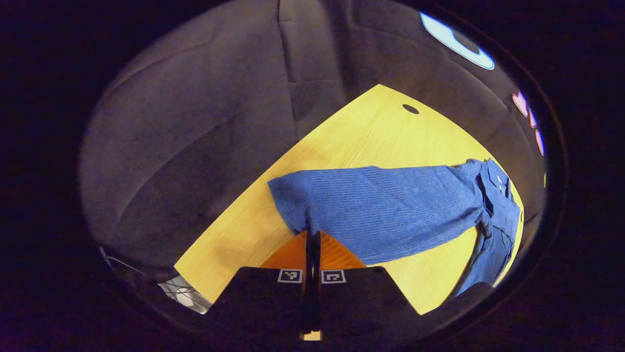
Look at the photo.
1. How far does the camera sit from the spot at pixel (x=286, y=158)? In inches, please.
Depth: 8.8 in.
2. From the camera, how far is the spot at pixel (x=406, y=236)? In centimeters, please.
15.5 cm or so.
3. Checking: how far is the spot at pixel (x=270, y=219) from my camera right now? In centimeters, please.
Its depth is about 17.0 cm.
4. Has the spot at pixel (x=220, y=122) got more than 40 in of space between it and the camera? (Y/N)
N
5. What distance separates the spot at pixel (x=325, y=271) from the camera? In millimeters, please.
About 75 mm from the camera.
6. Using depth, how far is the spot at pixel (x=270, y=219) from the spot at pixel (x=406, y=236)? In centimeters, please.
They're about 16.6 cm apart.
